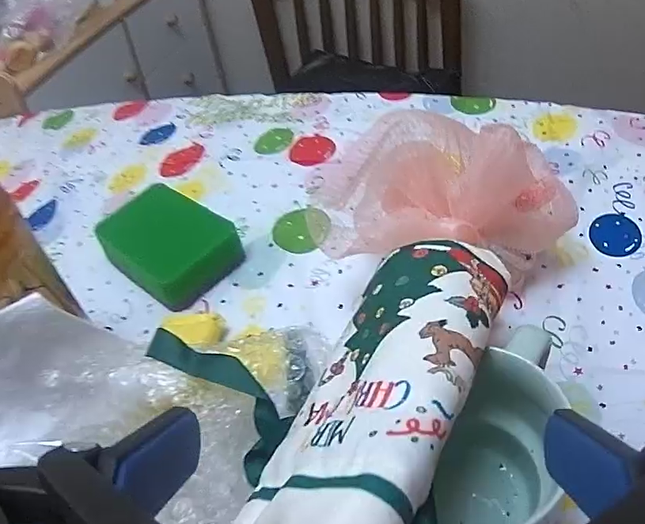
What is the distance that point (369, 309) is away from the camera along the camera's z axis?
25.9cm

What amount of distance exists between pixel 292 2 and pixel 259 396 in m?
1.069

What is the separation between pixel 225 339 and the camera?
36.0 cm

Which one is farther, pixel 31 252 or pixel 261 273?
pixel 261 273

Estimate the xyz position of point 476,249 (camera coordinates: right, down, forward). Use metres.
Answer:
(0.071, -0.006, 0.265)

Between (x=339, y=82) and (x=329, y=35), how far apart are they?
15.2cm

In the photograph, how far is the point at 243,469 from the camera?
0.261m

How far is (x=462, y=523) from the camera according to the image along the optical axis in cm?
23.5

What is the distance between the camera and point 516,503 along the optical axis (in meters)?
0.236

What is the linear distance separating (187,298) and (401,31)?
88.7 cm

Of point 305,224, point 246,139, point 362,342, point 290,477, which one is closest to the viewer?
point 290,477

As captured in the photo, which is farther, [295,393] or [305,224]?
[305,224]

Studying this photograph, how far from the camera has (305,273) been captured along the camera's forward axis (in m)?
0.393

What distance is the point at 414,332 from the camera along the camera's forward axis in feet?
0.715

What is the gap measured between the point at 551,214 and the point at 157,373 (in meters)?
0.229

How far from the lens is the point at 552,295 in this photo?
340 millimetres

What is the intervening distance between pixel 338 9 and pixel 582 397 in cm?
104.3

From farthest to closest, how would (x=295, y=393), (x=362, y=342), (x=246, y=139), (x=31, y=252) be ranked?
(x=246, y=139) → (x=295, y=393) → (x=31, y=252) → (x=362, y=342)

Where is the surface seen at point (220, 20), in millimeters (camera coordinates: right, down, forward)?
(-235, -535, 1224)

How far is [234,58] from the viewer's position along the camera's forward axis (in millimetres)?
1283

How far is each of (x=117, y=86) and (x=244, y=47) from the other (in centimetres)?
40.3

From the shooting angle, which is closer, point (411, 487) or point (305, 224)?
point (411, 487)

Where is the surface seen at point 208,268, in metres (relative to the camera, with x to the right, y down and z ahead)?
(-0.076, 0.004, 0.388)
